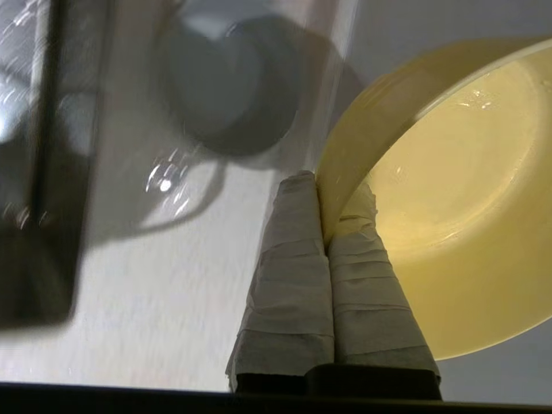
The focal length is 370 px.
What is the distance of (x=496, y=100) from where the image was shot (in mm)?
150

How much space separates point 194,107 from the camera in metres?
0.305

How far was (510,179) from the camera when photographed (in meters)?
0.173

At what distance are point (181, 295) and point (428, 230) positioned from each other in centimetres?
23.6

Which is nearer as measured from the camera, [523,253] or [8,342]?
[523,253]

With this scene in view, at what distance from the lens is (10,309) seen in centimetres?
27.4

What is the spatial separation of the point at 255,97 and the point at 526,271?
23.7 centimetres

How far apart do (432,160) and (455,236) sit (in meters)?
0.048

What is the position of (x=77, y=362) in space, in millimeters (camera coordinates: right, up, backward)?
(-162, -127, -301)

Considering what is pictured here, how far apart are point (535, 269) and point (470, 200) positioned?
0.139 feet

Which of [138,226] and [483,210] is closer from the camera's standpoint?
[483,210]

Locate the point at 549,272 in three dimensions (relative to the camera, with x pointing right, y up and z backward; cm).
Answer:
(12.5, -3.0, -16.5)

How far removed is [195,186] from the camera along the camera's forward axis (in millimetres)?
327

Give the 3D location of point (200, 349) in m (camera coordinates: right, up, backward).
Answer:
(-0.073, -0.139, -0.359)

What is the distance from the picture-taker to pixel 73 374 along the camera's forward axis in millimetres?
301

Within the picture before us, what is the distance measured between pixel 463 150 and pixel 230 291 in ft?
0.858

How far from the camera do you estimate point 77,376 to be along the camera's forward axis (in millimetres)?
303

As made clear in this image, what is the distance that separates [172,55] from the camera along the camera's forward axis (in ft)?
0.943

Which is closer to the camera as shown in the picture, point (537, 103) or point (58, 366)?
point (537, 103)

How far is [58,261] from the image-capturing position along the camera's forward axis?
288 mm
